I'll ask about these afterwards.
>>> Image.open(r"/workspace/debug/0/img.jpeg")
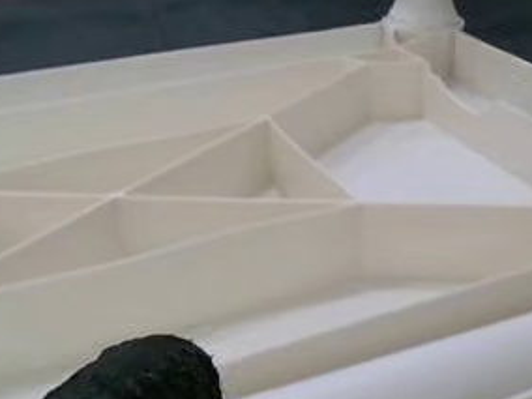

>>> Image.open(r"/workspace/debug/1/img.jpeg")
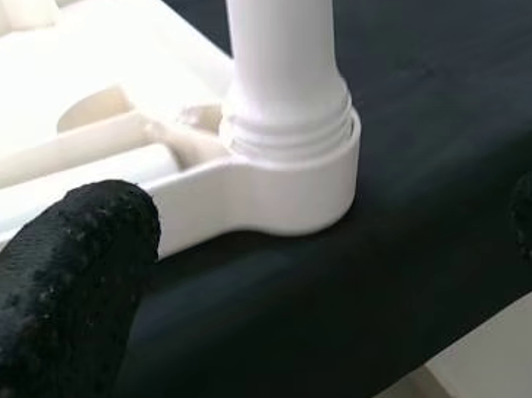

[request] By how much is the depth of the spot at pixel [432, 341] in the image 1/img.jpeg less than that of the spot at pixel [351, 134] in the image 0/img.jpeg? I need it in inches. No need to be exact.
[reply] 5 inches.
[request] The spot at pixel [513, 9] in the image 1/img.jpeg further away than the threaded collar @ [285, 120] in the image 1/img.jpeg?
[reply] Yes.
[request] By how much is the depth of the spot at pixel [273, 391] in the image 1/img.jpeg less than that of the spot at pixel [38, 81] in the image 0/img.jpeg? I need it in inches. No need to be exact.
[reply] 8 inches.
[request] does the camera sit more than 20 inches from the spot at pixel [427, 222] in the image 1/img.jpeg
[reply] No.
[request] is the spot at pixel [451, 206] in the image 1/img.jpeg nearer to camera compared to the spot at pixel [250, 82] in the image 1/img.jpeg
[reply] No.
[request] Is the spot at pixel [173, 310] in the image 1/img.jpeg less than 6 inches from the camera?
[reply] No.
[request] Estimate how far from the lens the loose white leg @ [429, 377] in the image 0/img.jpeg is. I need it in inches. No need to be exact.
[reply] Approx. 8 inches.
